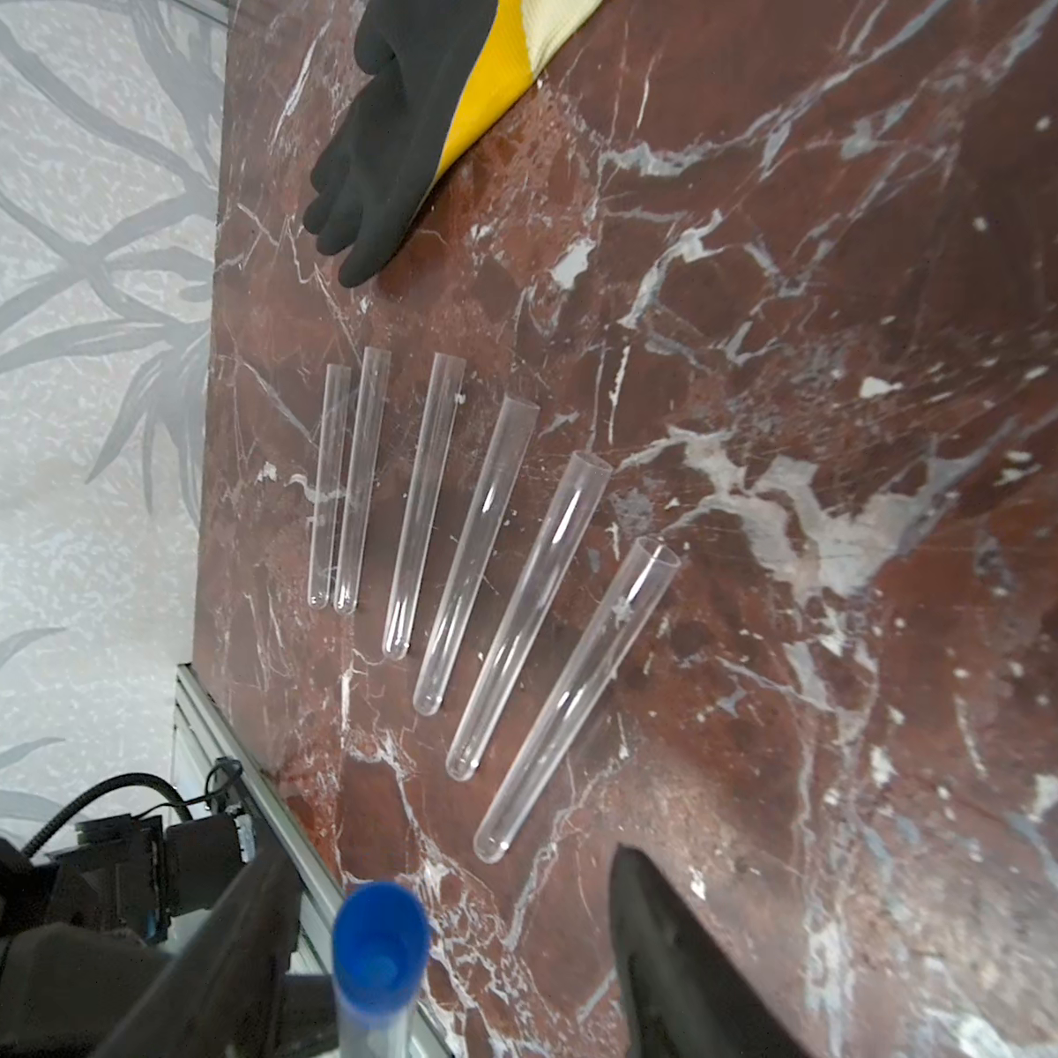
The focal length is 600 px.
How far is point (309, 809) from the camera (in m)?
0.42
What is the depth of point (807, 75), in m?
0.16
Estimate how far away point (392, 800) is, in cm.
33.0
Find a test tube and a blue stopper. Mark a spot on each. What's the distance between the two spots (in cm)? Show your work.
Test tube: pixel (573, 504), depth ≈ 22.7 cm
Blue stopper: pixel (373, 916), depth ≈ 8.8 cm
Offset across the image ≈ 8.7 cm
Depth offset = 22.7 - 8.8 = 13.9 cm
Distance = sqrt(offset across the image^2 + depth offset^2) = sqrt(8.7^2 + 13.9^2) = 16.4 cm
